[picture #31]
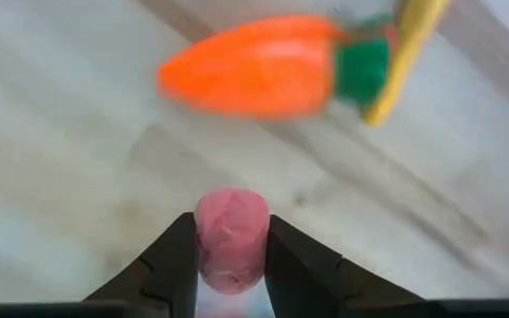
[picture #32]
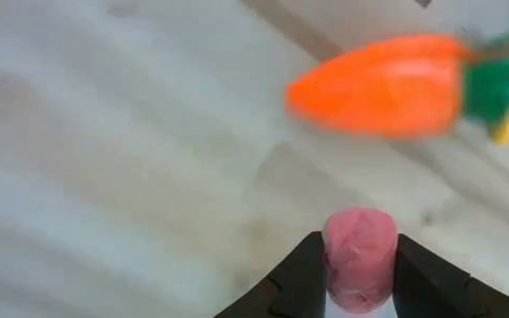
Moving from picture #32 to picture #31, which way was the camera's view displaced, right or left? right
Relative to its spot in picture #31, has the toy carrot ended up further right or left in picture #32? right
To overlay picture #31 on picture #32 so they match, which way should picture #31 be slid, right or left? right
